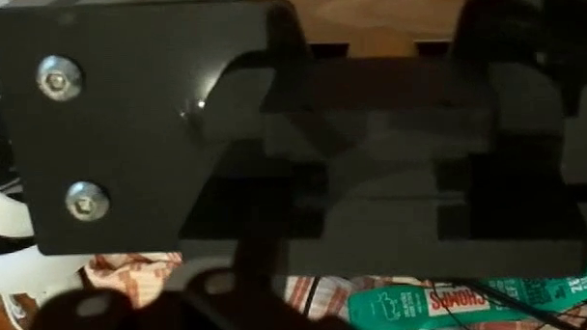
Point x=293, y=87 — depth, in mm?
173 mm.
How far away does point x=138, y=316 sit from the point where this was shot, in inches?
4.5 in.
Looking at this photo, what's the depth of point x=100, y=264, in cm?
54.1 cm.
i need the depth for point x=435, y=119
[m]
0.154 m.
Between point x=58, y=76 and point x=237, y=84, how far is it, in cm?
5.4 cm.
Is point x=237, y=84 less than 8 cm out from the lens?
No.
